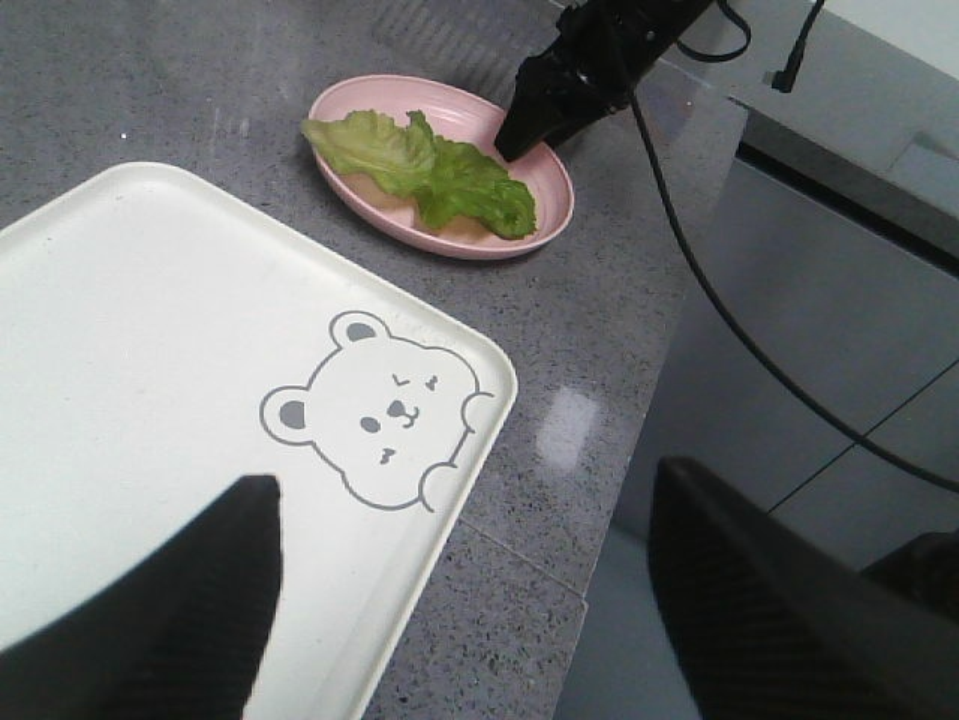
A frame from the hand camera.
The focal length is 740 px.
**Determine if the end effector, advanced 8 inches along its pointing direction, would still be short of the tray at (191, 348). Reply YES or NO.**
YES.

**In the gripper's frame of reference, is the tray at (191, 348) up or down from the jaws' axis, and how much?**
Down 3.0 inches.

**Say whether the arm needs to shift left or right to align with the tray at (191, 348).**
Left.

